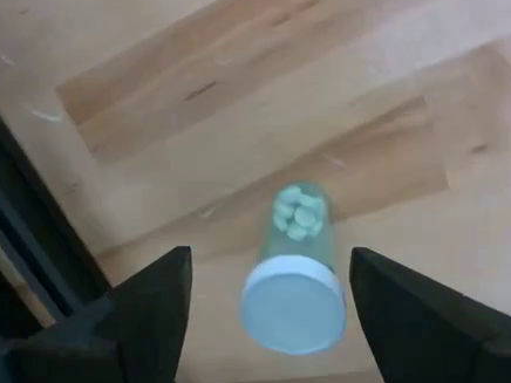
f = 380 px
Work out how far the pale blue cap is from the camera's viewpoint. Give it in m. Format: JSON Answer: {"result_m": 0.099}
Gripper needs to face the pale blue cap. What's the shift across and up/down in m? Format: JSON Count right and up as positive. Answer: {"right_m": 0.004, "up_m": -0.005}
